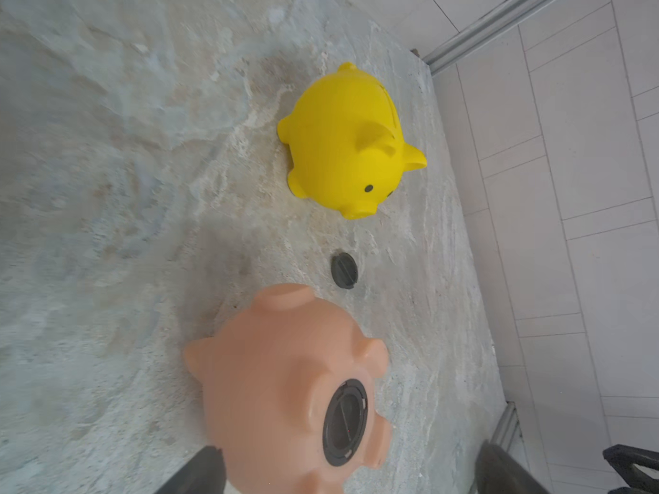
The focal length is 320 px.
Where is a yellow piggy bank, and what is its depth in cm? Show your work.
Position in the image: (353, 155)
Opposite edges: (294, 193), (392, 103)
Apparent size = sqrt((392 - 294)^2 + (193 - 103)^2) = 133 px
Physical size ≈ 11.3 cm
Depth = focal length * physical size / apparent size = 320 * 11.3 / 133 = 27.2 cm
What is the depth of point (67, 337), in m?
0.162
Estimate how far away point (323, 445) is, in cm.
15.8
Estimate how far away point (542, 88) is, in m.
0.612
